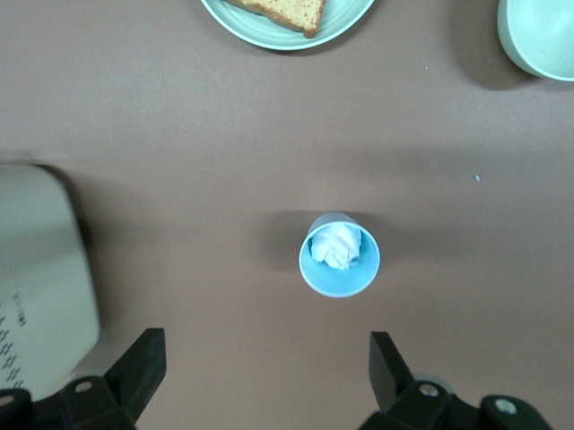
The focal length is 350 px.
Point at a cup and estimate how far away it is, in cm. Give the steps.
Position in the image: (332, 282)
Edge pixels: (317, 290), (360, 225)
Span in pixels = √((360 − 317)² + (290 − 225)²) = 78 px
Real span ≈ 8.1 cm
Distance = focal length × real span / span in pixels = 350 × 8.1 / 78 = 36.3 cm
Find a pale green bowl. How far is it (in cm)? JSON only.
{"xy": [534, 27], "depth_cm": 33.9}
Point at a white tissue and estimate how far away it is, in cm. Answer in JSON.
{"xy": [335, 245], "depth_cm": 36.6}
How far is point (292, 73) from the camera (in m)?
0.370
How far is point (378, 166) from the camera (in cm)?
39.2
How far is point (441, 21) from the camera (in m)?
0.350
